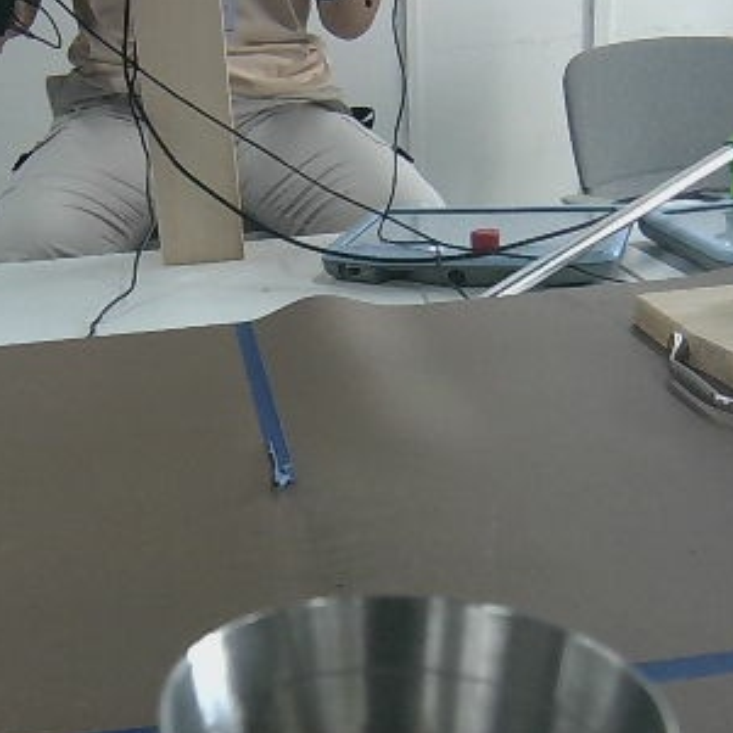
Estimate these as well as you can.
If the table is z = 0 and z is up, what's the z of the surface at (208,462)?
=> About 0.0 cm
